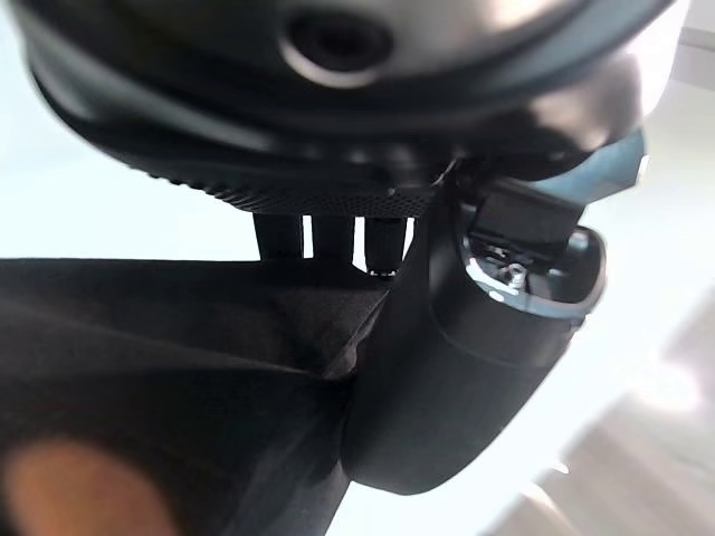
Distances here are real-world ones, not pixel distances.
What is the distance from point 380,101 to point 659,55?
0.04m

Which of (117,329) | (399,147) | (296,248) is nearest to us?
(399,147)

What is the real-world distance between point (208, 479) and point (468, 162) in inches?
3.36

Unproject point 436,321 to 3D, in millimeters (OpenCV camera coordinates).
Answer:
(13, 8, 72)

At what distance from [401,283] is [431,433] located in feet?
0.12

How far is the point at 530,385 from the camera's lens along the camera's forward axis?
7.6cm

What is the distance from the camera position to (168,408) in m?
0.08

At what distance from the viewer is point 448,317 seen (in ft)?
0.23

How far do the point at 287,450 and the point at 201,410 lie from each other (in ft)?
0.07

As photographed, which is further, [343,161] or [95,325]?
[95,325]

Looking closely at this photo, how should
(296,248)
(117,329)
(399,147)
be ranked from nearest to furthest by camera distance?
(399,147)
(117,329)
(296,248)

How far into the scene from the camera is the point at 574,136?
0.06 metres

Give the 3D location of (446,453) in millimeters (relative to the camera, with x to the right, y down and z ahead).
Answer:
(18, 43, 84)

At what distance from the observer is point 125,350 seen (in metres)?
0.09

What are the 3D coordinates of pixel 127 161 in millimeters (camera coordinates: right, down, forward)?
(-48, -23, 66)

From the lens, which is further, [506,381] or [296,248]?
[296,248]

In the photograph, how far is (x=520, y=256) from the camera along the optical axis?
3.06 inches

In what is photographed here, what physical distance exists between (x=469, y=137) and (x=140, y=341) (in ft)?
0.31

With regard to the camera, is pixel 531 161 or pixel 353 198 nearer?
pixel 531 161

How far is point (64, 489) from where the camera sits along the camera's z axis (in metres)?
0.06

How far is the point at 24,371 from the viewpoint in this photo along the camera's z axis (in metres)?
0.08

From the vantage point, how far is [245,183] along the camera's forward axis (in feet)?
0.25

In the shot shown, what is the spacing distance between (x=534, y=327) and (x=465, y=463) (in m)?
0.04
